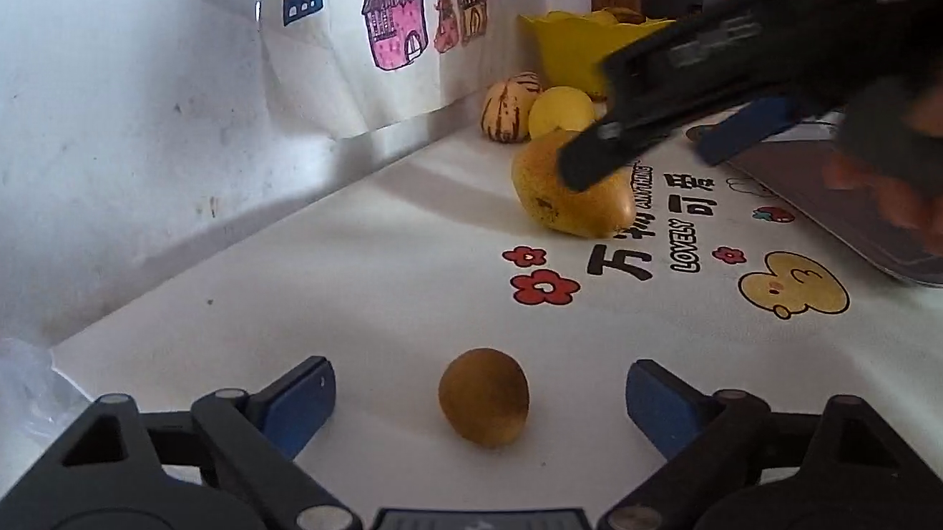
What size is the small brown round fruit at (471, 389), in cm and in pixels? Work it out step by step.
Real size ≈ 2.7 cm
Edge pixels: (441, 376), (527, 415)
Size in the image = sqrt((527 - 441)^2 + (415 - 376)^2) = 94 px
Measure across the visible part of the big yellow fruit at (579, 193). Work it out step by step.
Real size ≈ 6.9 cm
Edge pixels: (520, 152), (628, 227)
Size in the image = sqrt((628 - 520)^2 + (227 - 152)^2) = 131 px
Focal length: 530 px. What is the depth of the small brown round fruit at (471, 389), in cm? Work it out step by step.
Distance from the camera = focal length * real size / size in the image = 530 * 2.7 / 94 = 15.2 cm
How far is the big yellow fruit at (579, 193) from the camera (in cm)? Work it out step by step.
Distance from the camera = focal length * real size / size in the image = 530 * 6.9 / 131 = 27.9 cm
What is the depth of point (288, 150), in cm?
28.3
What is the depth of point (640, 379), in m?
0.135
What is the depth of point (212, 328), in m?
0.165
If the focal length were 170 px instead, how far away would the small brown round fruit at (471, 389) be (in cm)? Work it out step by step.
Distance from the camera = focal length * real size / size in the image = 170 * 2.7 / 94 = 4.9 cm
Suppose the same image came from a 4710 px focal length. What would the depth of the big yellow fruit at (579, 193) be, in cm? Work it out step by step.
Distance from the camera = focal length * real size / size in the image = 4710 * 6.9 / 131 = 248.1 cm
